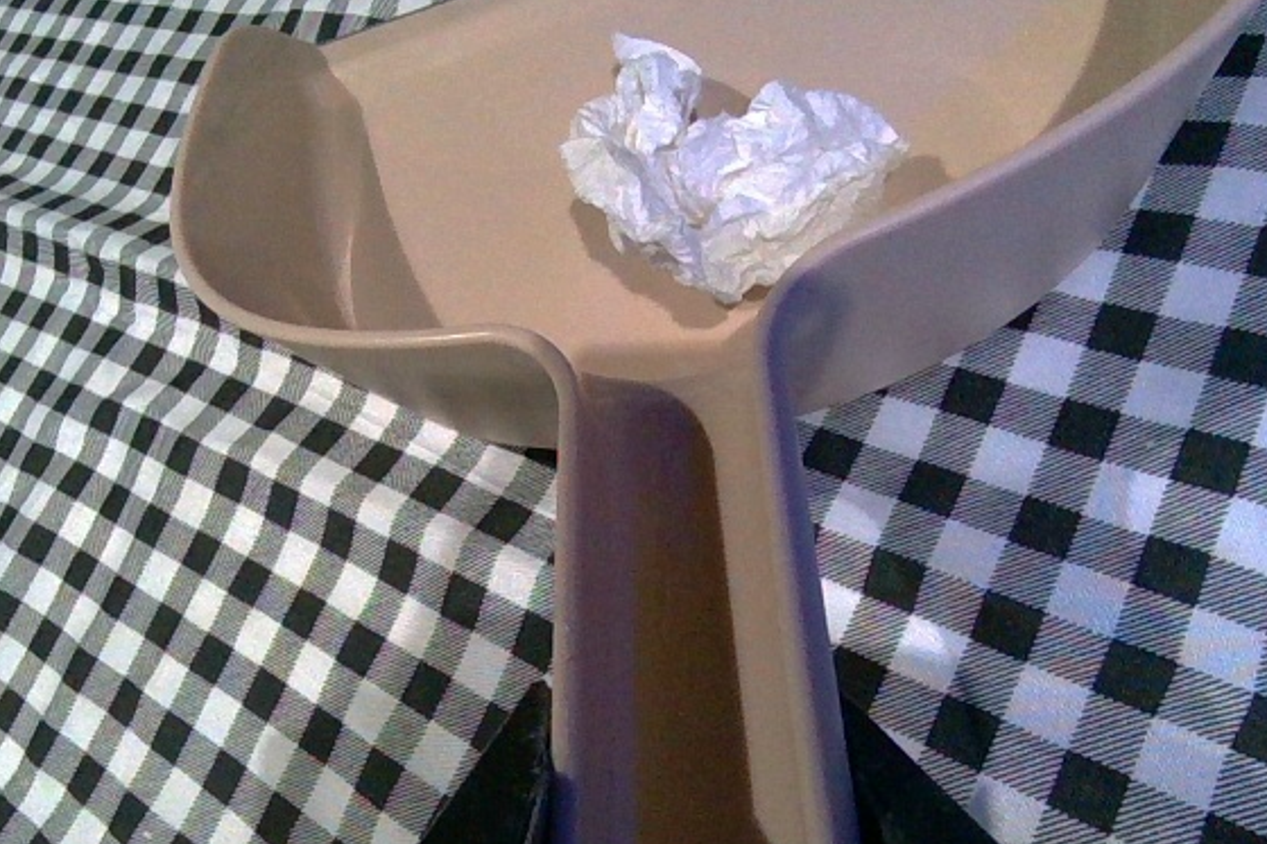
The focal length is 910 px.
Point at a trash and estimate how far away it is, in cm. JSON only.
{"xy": [734, 161], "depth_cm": 17.5}
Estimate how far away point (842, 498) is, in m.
0.17
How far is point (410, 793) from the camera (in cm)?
18.7
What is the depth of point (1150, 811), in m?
0.14
